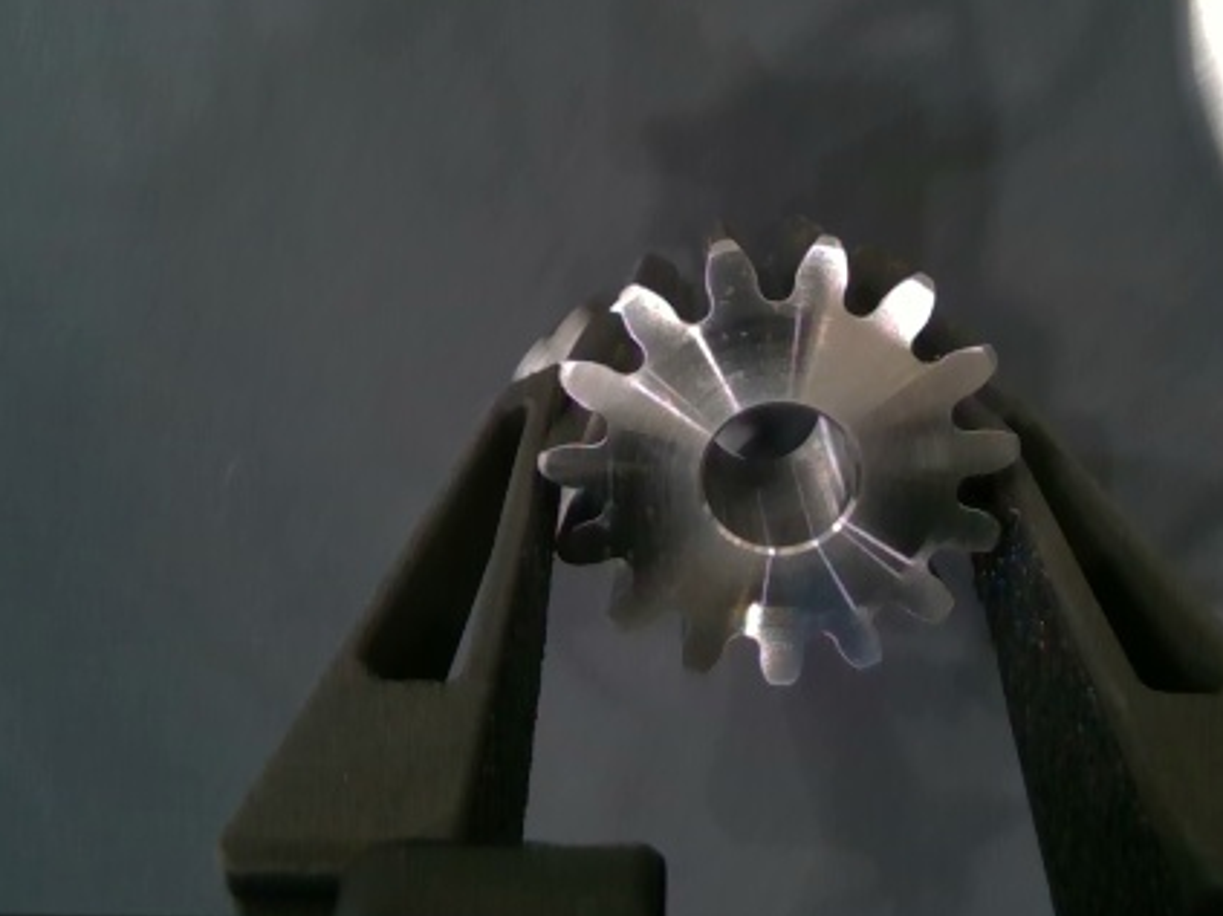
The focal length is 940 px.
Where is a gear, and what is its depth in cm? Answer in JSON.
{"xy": [773, 472], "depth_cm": 11.1}
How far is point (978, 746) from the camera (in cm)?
20.8
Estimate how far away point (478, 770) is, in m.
0.070
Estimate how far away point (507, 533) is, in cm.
8.8
